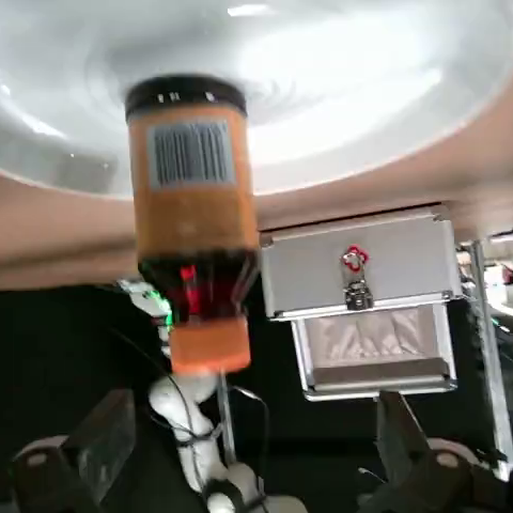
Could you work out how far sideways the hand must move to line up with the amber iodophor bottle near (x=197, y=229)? 1.9 cm left.
